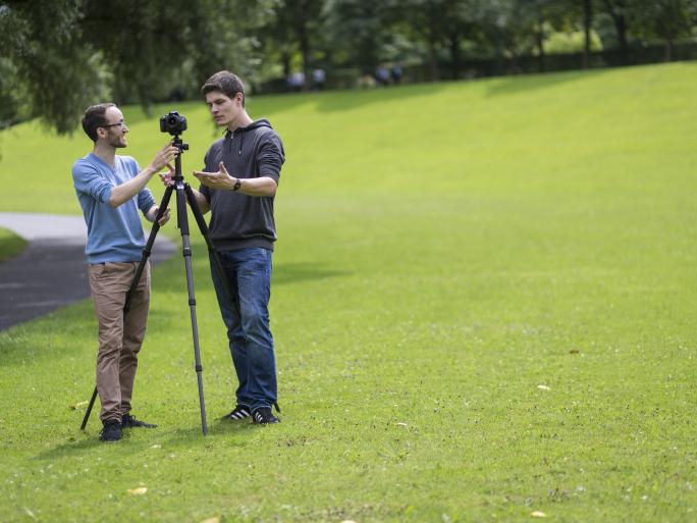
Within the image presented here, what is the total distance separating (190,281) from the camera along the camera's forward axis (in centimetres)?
695

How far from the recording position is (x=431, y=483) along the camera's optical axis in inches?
236

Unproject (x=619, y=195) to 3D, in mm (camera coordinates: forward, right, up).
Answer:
(34248, 8153, 1996)

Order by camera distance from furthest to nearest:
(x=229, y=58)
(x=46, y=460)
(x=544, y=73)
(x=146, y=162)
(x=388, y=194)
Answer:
(x=544, y=73), (x=146, y=162), (x=388, y=194), (x=229, y=58), (x=46, y=460)

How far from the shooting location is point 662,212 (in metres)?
28.3

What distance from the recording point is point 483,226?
26199mm

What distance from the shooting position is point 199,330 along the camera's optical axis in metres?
12.6

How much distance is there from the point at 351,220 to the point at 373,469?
927 inches

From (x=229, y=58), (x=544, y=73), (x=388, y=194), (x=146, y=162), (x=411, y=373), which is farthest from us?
(x=544, y=73)

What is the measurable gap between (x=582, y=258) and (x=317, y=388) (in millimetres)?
10949

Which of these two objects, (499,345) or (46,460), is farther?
(499,345)

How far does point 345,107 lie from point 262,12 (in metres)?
40.2

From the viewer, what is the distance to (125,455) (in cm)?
676

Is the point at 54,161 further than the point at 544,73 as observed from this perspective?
No

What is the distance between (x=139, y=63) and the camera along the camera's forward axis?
69.4 ft

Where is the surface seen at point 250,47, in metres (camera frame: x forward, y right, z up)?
(23.38, -2.03, 4.41)

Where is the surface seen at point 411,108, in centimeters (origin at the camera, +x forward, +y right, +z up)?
(5932, 327, 798)

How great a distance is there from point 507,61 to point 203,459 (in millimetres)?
67662

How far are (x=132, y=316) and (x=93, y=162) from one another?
107cm

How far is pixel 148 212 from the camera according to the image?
292 inches

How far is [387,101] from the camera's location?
62.6m

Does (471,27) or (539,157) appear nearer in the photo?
(539,157)

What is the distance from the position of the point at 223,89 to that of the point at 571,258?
12.7 m
